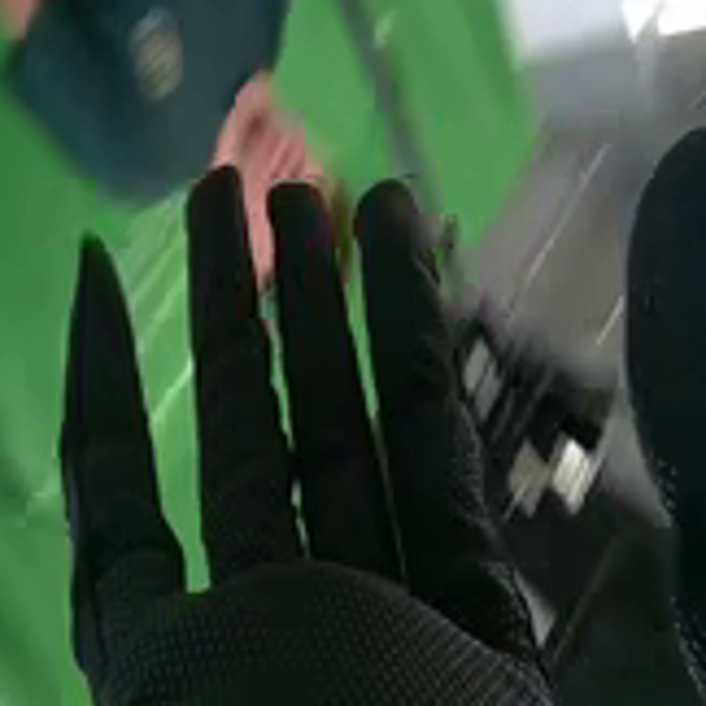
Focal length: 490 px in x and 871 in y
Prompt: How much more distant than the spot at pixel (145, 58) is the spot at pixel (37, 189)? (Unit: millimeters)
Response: ~321 millimeters

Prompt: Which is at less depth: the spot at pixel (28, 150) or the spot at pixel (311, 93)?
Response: the spot at pixel (28, 150)

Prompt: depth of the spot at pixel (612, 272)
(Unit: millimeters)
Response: ~3669 millimeters

